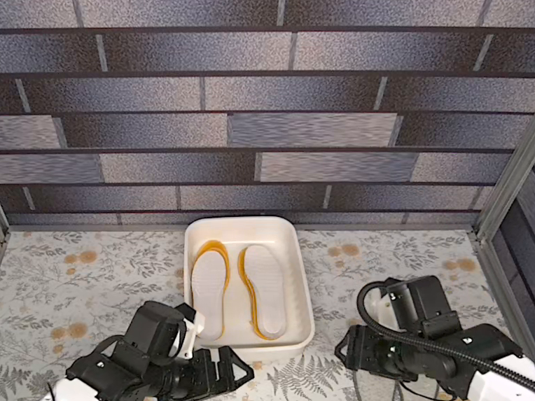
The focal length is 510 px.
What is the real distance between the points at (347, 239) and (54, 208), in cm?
71.5
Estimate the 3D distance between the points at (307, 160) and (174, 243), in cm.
36.1
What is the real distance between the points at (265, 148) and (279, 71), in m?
0.179
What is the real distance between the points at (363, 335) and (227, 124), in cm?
55.7
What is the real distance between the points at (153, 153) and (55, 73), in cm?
25.3
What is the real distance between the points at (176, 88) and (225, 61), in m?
0.112
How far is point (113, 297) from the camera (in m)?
1.112
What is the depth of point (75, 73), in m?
0.971
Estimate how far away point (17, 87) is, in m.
0.989
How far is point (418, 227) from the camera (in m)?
1.246
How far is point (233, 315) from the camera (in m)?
1.069
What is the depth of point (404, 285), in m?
0.649
